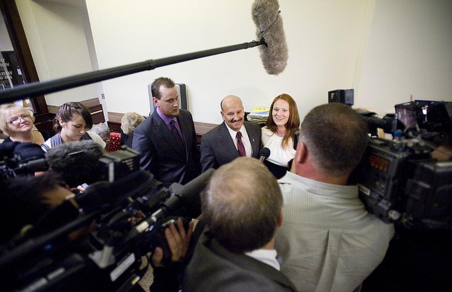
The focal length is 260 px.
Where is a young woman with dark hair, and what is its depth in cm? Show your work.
Pixel: (72, 126)
Edge pixels: (42, 144), (92, 121)
Size in the image = sqrt((92 - 42)^2 + (144 - 121)^2) = 55 px
Actual size ≈ 31.7 cm
Distance = focal length * actual size / size in the image = 260 * 31.7 / 55 = 149.9 cm
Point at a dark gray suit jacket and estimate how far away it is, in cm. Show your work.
Pixel: (168, 149)
Edge pixels: (145, 119), (190, 179)
Size in the image = sqrt((190 - 145)^2 + (179 - 119)^2) = 75 px
Actual size ≈ 46.9 cm
Distance = focal length * actual size / size in the image = 260 * 46.9 / 75 = 162.6 cm
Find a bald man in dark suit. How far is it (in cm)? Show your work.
Pixel: (229, 137)
Edge pixels: (203, 171), (244, 111)
Size in the image = sqrt((244 - 203)^2 + (171 - 111)^2) = 73 px
Actual size ≈ 46.1 cm
Distance = focal length * actual size / size in the image = 260 * 46.1 / 73 = 164.2 cm
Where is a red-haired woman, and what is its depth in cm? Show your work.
Pixel: (281, 134)
Edge pixels: (276, 177), (284, 93)
Size in the image = sqrt((284 - 276)^2 + (177 - 93)^2) = 84 px
Actual size ≈ 55.0 cm
Distance = focal length * actual size / size in the image = 260 * 55.0 / 84 = 170.2 cm
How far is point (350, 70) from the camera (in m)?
1.80
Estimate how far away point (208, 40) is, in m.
2.06
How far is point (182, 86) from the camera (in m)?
2.22
